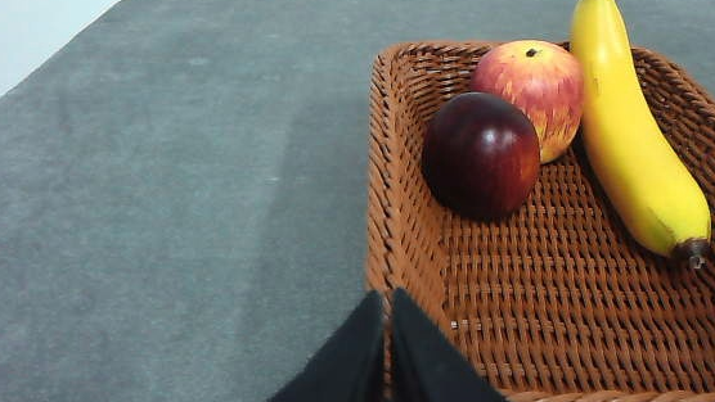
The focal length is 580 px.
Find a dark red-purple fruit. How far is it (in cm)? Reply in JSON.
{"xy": [482, 153], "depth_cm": 29.7}
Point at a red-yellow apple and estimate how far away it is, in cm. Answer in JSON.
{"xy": [534, 75], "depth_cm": 34.0}
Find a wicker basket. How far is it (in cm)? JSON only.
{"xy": [630, 352], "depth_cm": 25.4}
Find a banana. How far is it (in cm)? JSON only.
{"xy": [651, 188], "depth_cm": 29.5}
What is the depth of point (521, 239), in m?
0.315
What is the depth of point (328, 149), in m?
0.402
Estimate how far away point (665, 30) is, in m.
0.617
